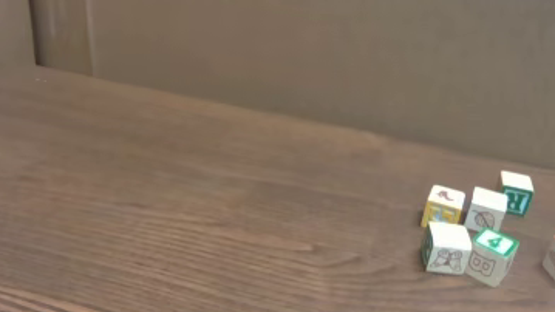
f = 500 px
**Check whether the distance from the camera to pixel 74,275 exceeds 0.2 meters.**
yes

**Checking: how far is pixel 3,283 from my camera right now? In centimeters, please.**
It's 34.4 centimeters away.

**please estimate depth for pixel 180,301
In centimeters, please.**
33.9 centimeters from the camera.

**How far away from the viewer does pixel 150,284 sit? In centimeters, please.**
35.3 centimeters or so.

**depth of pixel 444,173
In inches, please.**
Looks like 21.3 inches.

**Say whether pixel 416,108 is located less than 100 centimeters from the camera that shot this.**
yes

